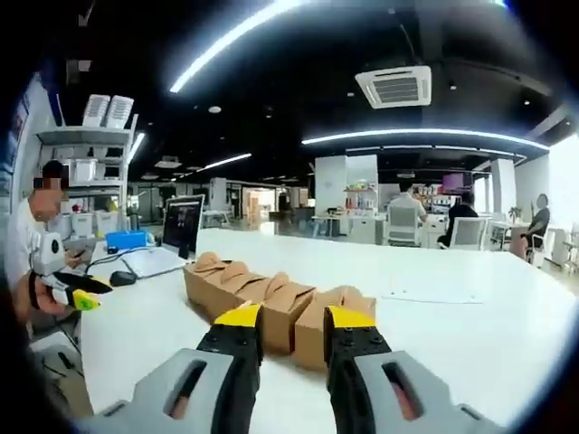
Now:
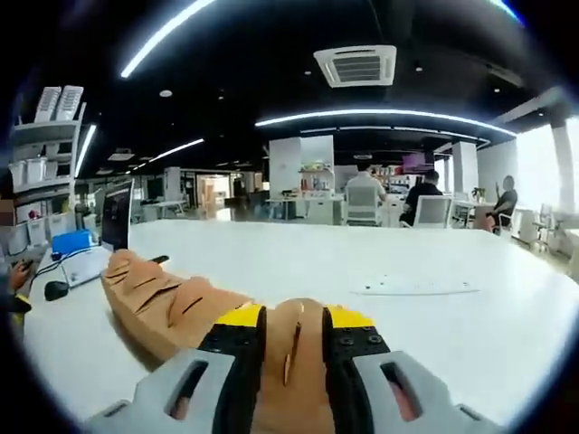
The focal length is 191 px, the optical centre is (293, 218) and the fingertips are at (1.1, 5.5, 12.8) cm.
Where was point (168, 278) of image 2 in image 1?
[252, 274]
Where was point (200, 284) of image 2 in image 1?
[283, 276]
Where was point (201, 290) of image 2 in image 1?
[283, 281]
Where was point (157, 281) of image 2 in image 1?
[245, 275]
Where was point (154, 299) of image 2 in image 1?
[247, 286]
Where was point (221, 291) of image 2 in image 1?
[294, 283]
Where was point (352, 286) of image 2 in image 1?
[377, 292]
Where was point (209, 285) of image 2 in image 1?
[288, 278]
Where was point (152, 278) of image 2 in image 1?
[240, 273]
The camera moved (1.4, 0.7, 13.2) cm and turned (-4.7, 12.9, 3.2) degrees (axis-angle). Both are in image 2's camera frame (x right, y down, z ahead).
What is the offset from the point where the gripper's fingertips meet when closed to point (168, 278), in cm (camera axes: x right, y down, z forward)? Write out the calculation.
Same point in image 1: (252, 274)
Lens distortion: too large to triangulate
Depth by eye ≈ 20.2 cm
Right of the camera ≈ -16.4 cm
Down from the camera ≈ 8.0 cm
From the fingertips = (right, down, depth) - fingertips = (-16.4, 8.0, 20.2) - (1.1, 5.5, 12.8) = (-17.5, 2.5, 7.4) cm
If I closed now, would that point be between the fingertips? no
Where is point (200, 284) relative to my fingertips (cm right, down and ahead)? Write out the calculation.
Same point in image 1: (283, 276)
Lens distortion: too large to triangulate
Depth by eye ≈ 16.3 cm
Right of the camera ≈ -9.1 cm
Down from the camera ≈ 6.5 cm
From the fingertips = (right, down, depth) - fingertips = (-9.1, 6.5, 16.3) - (1.1, 5.5, 12.8) = (-10.2, 1.0, 3.5) cm
If I closed now, would that point be between the fingertips? no
